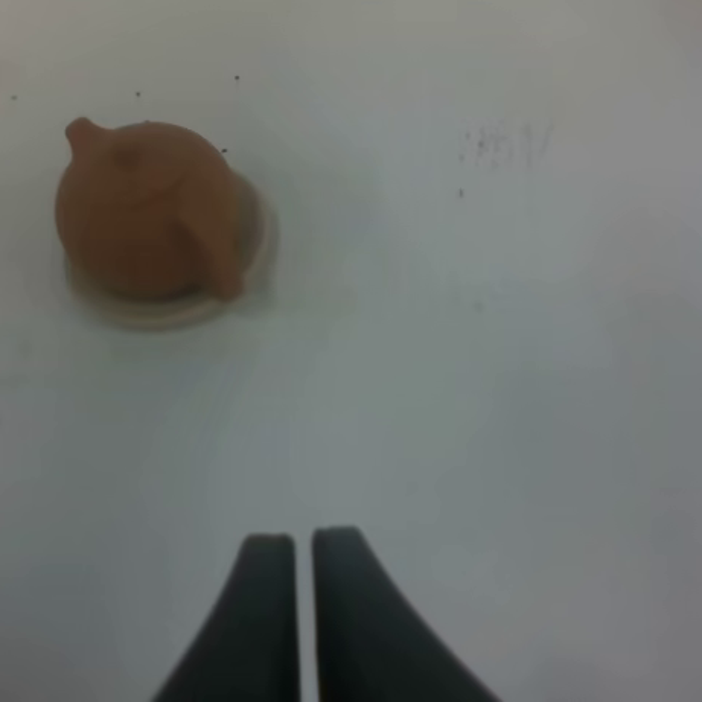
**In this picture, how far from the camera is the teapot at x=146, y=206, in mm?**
About 430 millimetres

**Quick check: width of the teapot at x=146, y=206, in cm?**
About 8.9 centimetres

